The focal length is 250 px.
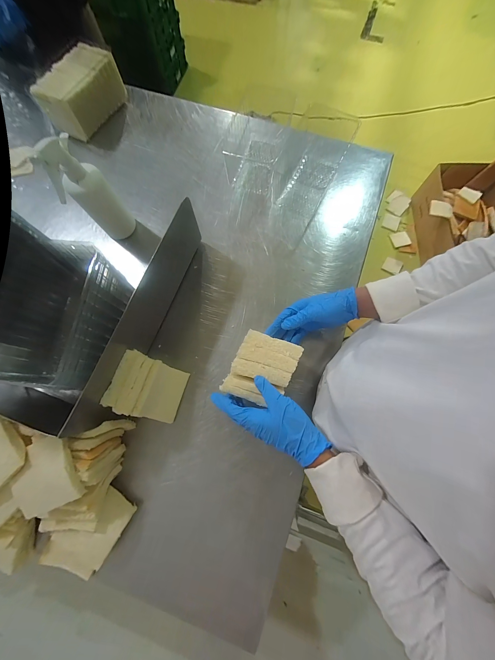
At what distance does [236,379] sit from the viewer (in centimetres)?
40.0

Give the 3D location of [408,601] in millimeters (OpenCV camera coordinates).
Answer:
(157, 265, 242)

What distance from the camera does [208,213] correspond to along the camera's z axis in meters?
0.576

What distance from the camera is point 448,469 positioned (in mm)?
183

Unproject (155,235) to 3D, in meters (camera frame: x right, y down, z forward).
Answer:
(-0.211, -0.217, 0.566)

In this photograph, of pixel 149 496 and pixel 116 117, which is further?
pixel 116 117

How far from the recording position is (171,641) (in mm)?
488

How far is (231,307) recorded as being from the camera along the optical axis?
521 mm

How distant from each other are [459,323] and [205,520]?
48.1cm

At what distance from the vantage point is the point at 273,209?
1.892 feet

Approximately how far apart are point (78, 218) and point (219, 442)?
1.988 ft

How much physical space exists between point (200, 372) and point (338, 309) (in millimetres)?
279

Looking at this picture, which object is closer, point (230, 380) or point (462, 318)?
point (462, 318)

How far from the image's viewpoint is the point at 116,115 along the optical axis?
0.647m

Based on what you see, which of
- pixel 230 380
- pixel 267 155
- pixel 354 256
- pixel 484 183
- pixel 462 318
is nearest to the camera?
pixel 462 318

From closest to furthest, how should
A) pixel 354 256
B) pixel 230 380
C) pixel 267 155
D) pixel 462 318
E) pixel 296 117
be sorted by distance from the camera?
pixel 462 318 < pixel 230 380 < pixel 354 256 < pixel 267 155 < pixel 296 117

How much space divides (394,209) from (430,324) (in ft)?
5.289

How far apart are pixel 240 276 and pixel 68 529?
52.5 centimetres

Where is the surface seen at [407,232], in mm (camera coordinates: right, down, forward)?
(969, -592, 1495)

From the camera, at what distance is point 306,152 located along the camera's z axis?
615mm

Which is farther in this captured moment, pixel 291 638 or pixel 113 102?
pixel 113 102

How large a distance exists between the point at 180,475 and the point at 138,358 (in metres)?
0.230

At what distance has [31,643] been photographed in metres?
0.404
